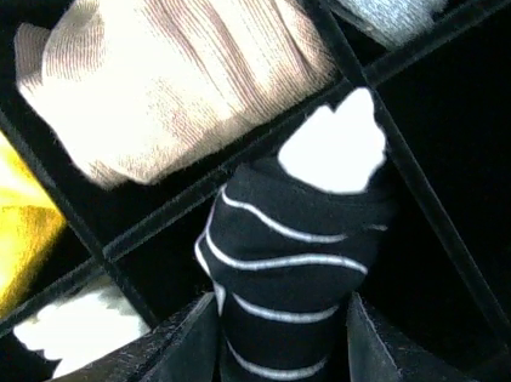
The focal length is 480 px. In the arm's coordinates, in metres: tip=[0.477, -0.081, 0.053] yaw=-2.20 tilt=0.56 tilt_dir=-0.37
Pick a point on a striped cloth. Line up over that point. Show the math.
Striped cloth: pixel (284, 247)
Where the gripper would land: (281, 307)
Offset right in the picture ≈ 0.004 m
Offset up in the picture ≈ 0.025 m
Picture right, in the arm's axes = (cos(yaw), sin(yaw)) = (cos(-2.20), sin(-2.20)) = (-0.589, -0.808)
Picture up, in the arm's axes = (-sin(yaw), cos(yaw)) = (0.808, -0.589)
Move = offset right * picture right + offset up * picture up = 0.004 * (-0.589, -0.808) + 0.025 * (0.808, -0.589) = (0.018, -0.018) m
Target = tip + move = (0.477, -0.081) + (0.018, -0.018) = (0.495, -0.099) m
Length of the move = sqrt(0.018^2 + (-0.018)^2) = 0.025 m
Already lined up (within 0.02 m)? 0.025 >= 0.02, so no
